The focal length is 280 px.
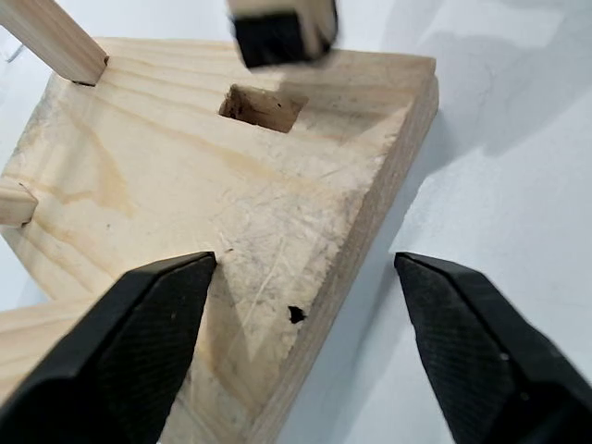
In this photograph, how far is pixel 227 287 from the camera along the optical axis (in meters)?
0.094

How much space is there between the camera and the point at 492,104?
0.352 ft

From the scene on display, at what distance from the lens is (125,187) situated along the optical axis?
0.131 m

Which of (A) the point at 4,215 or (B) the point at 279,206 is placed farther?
(A) the point at 4,215

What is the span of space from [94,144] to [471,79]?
183 mm

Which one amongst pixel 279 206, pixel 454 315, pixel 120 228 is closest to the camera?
pixel 454 315

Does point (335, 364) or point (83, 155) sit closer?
point (335, 364)

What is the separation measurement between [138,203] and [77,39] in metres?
0.114

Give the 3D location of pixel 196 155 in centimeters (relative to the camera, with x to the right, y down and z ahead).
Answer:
(-4.4, -3.6, 11.8)

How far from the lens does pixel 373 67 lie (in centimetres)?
10.0

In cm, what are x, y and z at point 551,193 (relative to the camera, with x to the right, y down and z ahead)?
(8.4, -1.6, 9.4)

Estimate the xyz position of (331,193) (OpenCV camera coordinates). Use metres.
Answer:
(0.009, -0.015, 0.088)

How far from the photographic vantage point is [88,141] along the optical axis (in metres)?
0.153

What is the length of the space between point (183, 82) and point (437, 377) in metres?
0.155

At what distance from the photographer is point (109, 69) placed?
0.162 metres

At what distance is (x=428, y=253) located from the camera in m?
0.103

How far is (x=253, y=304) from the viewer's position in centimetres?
8.8

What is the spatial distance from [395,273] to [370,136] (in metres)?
0.050

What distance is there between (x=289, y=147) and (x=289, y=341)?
6.6 cm

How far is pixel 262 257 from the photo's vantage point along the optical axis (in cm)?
9.2

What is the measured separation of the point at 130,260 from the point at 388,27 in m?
0.157

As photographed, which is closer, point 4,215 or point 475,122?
point 475,122

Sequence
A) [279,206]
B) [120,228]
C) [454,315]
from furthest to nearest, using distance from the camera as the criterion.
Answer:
1. [120,228]
2. [279,206]
3. [454,315]
